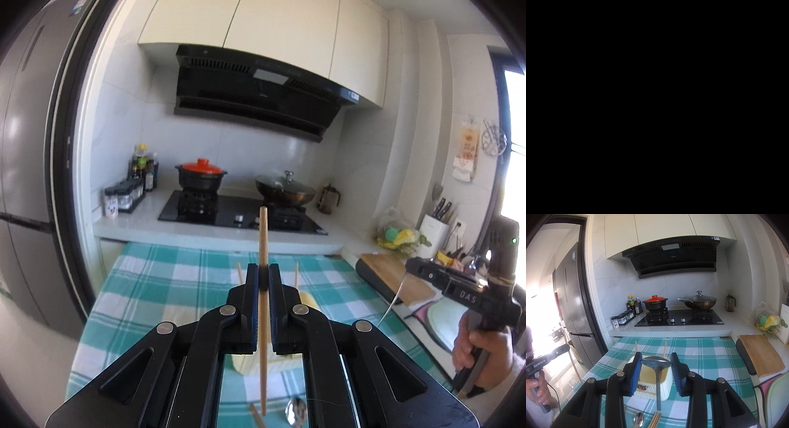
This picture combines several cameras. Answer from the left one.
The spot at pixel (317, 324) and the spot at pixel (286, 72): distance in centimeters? about 93.0 centimetres
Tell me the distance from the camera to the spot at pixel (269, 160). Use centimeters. about 121.8 centimetres
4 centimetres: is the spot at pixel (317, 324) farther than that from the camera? yes
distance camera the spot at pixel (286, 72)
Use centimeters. about 70.8 centimetres
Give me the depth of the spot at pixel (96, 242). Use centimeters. about 56.8 centimetres
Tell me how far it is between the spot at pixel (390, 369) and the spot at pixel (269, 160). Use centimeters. about 124.2 centimetres
